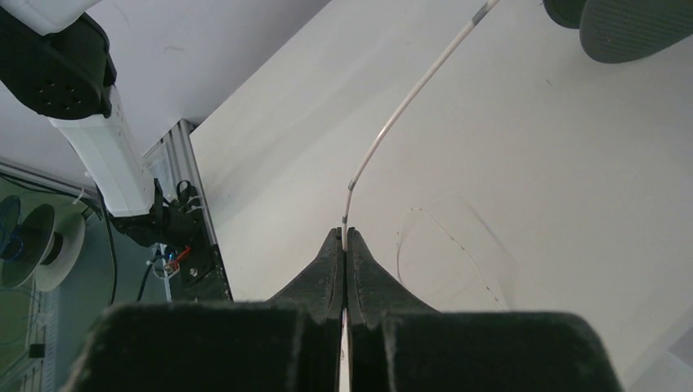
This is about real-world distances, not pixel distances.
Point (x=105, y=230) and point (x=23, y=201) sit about 176 mm from each other.
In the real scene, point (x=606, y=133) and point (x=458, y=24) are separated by 263 mm, point to point.
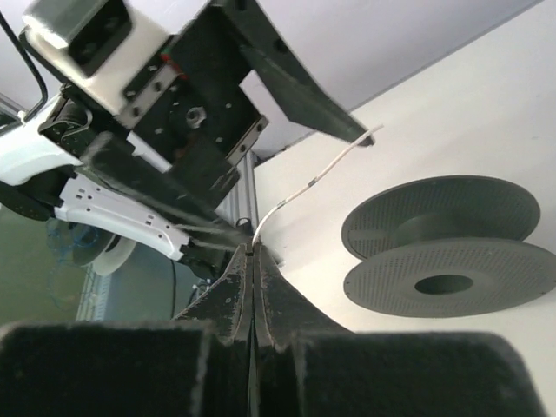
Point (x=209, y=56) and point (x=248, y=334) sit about 197 mm from each other.
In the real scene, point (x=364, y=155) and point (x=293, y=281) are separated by 256 mm, point to point.
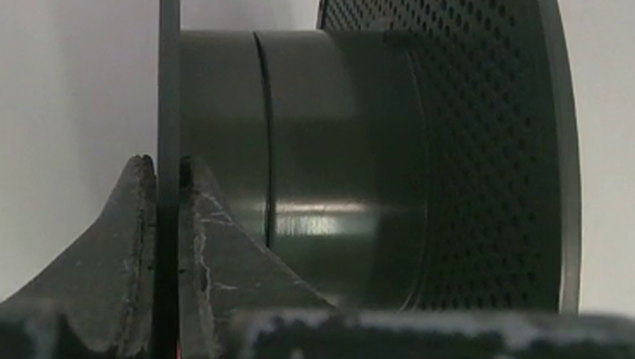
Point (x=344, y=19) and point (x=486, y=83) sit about 81 mm from each other.
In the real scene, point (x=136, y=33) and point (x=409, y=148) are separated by 184 mm, point to point.
